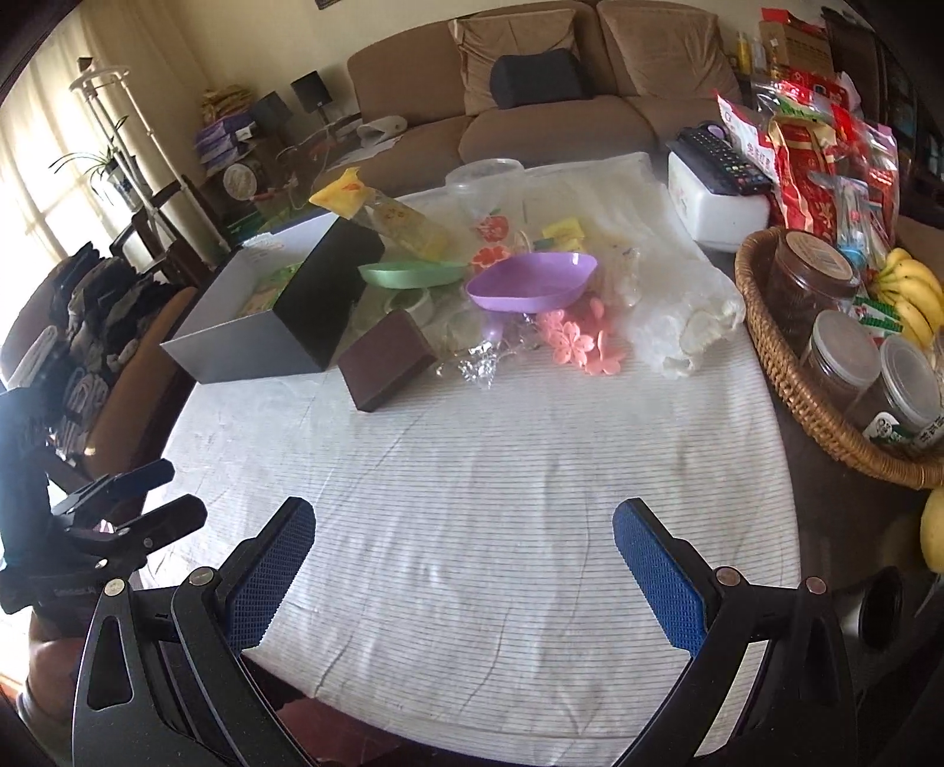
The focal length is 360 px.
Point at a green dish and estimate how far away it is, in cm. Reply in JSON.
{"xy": [398, 275], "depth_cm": 38.5}
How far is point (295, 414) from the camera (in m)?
0.414
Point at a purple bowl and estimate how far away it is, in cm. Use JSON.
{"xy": [529, 283], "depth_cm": 39.6}
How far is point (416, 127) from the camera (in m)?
1.243
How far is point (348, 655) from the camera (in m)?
0.235
